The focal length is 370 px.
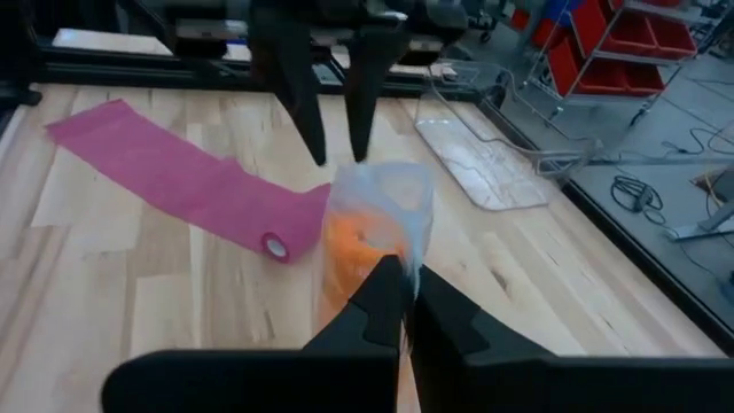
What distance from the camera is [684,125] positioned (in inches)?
146.84

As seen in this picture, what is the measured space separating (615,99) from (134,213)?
11.835ft

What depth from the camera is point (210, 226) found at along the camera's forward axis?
0.38 m

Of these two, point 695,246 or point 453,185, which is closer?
point 453,185

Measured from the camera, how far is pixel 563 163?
547 millimetres

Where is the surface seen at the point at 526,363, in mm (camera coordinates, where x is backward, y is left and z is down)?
(-42, -18, 18)

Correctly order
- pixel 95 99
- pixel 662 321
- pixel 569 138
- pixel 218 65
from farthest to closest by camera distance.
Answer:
pixel 569 138, pixel 218 65, pixel 95 99, pixel 662 321

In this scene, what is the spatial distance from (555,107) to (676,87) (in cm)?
242.4

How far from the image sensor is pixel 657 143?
3252 millimetres

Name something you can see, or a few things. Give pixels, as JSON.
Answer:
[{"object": "clear plastic bag", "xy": [384, 189]}]

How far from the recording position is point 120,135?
44.5cm

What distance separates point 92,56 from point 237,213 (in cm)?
35.5

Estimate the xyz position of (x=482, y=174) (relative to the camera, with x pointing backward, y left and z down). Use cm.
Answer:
(-56.8, -17.3, -5.0)

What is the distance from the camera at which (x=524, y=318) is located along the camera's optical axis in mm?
386

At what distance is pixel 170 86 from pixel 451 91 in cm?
49.8

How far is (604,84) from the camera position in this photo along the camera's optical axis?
9.297ft

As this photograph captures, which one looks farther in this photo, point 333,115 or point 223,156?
point 333,115

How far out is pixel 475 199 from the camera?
0.52m
